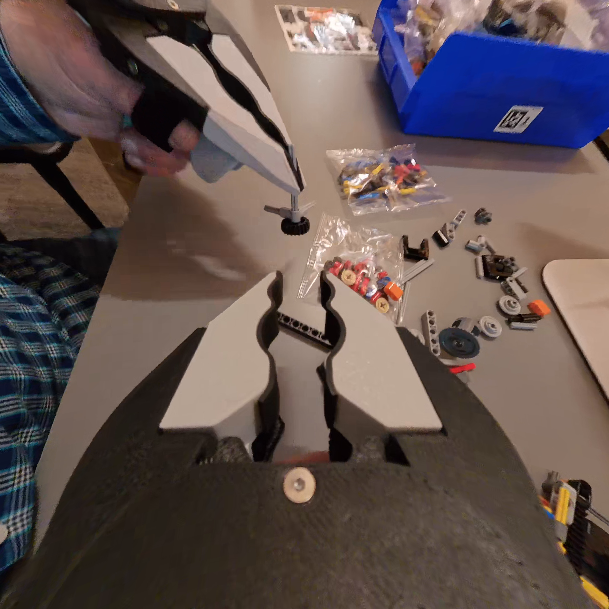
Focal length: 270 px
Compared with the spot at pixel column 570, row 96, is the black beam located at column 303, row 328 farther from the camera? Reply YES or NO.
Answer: NO.
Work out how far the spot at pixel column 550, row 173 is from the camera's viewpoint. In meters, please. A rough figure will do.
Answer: 0.34 m or so.
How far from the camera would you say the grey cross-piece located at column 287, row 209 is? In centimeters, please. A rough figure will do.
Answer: 19 cm or so.
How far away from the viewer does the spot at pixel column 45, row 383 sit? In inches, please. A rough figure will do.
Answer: Approximately 7 in.
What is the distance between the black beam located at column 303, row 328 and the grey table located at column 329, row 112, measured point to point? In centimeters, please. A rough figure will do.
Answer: Close to 30 cm.
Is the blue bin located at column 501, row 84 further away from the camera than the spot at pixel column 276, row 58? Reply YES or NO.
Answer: NO.
